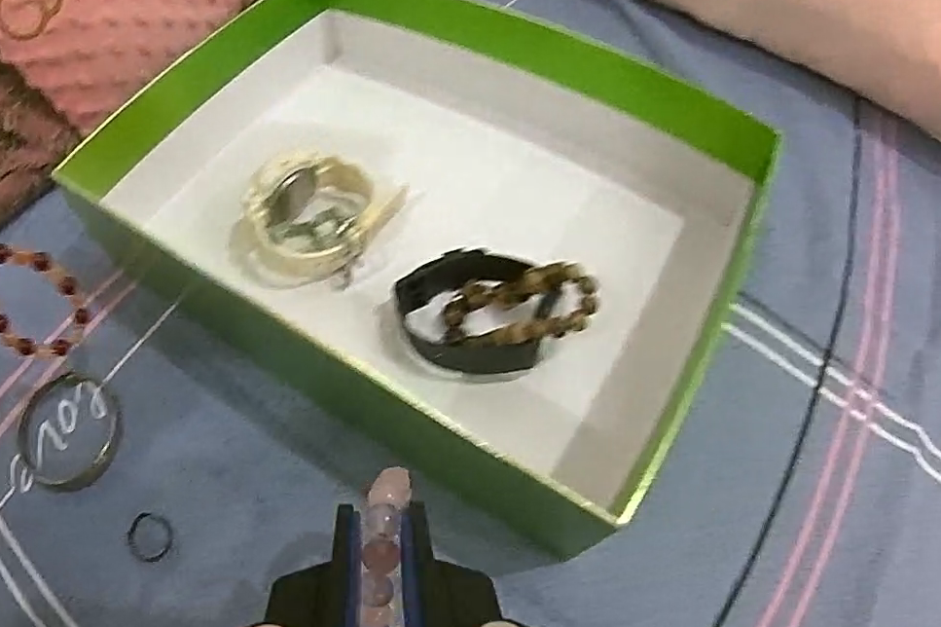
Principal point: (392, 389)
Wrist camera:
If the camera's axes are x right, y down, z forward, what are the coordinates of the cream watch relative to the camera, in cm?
[-3.8, -8.4, 29.5]

